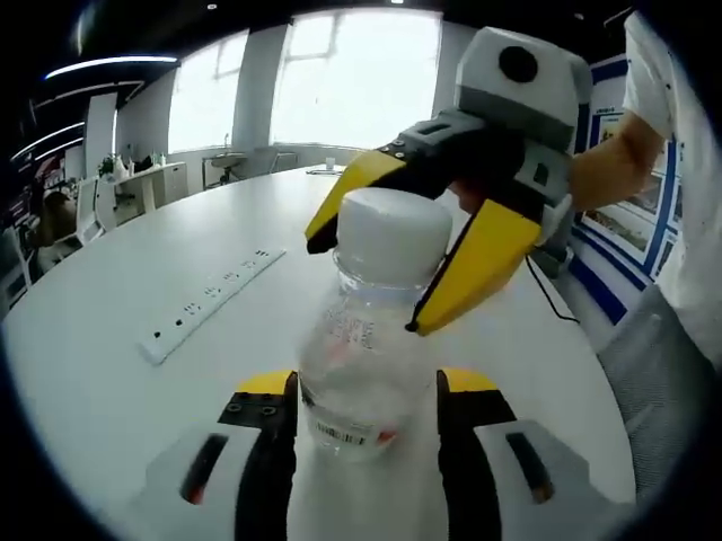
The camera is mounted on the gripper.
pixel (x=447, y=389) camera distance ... 90 mm
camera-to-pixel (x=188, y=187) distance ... 2668 mm
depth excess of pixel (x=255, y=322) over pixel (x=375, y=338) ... 164 mm
